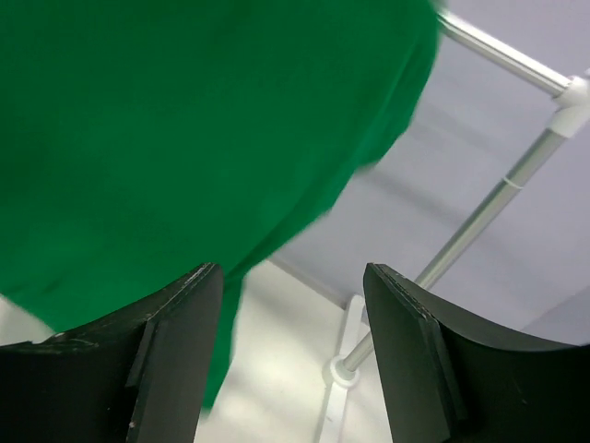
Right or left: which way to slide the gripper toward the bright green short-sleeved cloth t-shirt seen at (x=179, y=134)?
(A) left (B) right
A
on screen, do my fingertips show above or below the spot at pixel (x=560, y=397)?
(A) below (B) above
B
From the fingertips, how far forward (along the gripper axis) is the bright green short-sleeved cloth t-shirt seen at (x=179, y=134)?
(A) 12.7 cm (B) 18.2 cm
A
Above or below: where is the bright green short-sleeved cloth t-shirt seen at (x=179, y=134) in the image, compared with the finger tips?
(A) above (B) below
A
